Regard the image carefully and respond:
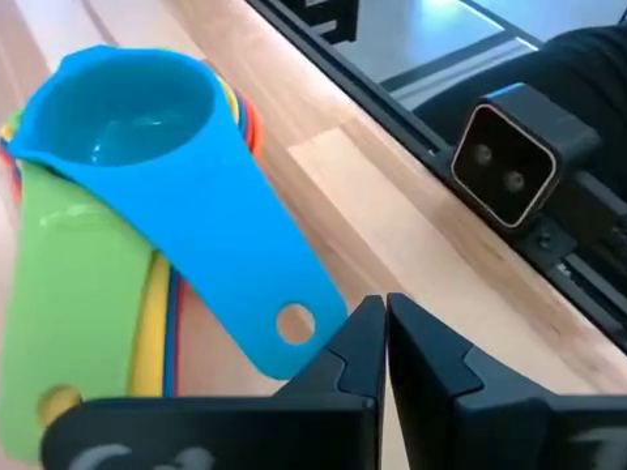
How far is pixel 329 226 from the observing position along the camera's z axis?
20.5cm

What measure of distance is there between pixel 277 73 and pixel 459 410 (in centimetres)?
25.9

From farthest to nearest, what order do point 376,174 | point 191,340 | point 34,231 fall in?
1. point 376,174
2. point 191,340
3. point 34,231

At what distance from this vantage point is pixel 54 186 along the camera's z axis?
0.139 m

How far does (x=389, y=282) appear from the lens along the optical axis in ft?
0.615

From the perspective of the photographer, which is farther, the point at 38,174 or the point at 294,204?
the point at 294,204

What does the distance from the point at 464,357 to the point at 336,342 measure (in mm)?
22

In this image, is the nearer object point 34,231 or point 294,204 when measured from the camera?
point 34,231

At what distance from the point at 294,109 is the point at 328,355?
0.687 ft

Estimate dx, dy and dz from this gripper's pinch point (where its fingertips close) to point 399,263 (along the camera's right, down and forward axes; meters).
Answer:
(0.021, -0.007, 0.085)

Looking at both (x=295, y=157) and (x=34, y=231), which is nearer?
(x=34, y=231)

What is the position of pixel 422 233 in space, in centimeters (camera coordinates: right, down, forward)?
(5.3, -0.1, 20.3)

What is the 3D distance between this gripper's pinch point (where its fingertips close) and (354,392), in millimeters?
51

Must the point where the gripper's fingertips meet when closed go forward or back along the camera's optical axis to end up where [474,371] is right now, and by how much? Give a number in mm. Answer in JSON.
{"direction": "back", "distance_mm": 45}

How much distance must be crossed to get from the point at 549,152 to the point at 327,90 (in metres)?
0.147

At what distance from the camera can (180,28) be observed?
31.2 cm

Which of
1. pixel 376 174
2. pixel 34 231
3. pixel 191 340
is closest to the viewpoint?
pixel 34 231

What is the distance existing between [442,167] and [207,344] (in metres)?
0.145

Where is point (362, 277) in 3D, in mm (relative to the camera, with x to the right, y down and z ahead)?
(22, 19, 189)

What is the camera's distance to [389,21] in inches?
69.03

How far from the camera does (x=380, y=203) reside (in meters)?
0.213

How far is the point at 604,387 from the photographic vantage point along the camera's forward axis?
0.530 feet

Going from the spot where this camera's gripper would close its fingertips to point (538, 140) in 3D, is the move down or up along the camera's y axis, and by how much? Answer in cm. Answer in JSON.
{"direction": "up", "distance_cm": 5.7}

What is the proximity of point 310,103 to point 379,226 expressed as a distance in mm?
99

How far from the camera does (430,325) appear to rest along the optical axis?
83 mm

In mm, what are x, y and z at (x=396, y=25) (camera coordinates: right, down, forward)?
(347, -875, 1741)

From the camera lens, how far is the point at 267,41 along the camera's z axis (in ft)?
0.982
